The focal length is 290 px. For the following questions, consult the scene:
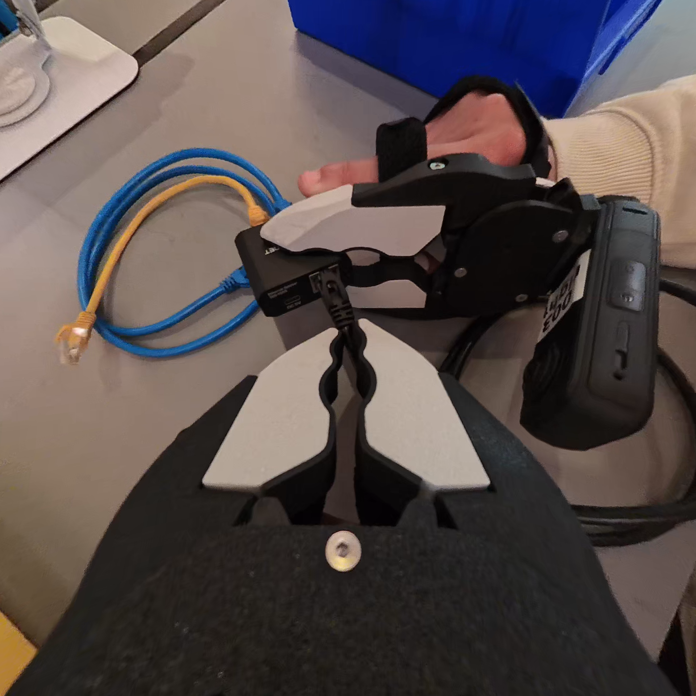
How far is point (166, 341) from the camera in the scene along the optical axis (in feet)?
0.70

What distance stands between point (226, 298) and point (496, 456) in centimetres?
20.6

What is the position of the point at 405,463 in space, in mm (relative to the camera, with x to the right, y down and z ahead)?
(13, 27, 67)

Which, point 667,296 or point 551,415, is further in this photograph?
point 667,296

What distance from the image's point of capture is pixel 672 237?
0.18 m

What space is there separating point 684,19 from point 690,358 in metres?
0.34

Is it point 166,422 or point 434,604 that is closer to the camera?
point 434,604

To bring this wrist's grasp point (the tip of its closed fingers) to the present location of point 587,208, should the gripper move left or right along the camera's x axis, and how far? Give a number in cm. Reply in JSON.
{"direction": "right", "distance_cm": 9.8}

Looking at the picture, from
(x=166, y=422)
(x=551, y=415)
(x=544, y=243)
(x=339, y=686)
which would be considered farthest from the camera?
(x=166, y=422)

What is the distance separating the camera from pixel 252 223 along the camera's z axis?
0.22m

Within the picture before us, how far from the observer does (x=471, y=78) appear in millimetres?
150

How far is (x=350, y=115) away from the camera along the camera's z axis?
26.5cm

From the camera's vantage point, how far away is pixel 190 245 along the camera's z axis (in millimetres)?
235

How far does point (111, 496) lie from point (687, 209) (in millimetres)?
392

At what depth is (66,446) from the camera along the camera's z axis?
0.639 feet

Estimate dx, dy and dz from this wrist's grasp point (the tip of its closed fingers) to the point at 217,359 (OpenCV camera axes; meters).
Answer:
(-0.091, 0.018, 0.063)

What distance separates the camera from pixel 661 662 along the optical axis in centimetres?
19.9

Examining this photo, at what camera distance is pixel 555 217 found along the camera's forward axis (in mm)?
120

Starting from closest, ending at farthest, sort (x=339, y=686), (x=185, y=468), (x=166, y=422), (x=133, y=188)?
1. (x=339, y=686)
2. (x=185, y=468)
3. (x=166, y=422)
4. (x=133, y=188)

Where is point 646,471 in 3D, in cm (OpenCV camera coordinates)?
(17.2, 7.1, 16.9)

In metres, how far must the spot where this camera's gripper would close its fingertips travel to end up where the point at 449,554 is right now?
0.11

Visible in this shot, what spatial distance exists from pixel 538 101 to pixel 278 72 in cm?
23.7

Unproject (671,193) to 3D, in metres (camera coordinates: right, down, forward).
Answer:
(0.190, -0.091, 0.171)

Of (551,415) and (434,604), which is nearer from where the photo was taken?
(434,604)

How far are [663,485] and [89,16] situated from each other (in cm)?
67.8

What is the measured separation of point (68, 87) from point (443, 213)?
416mm

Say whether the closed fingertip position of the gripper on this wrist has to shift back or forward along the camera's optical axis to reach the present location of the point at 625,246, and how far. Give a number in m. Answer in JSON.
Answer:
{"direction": "back", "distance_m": 0.027}
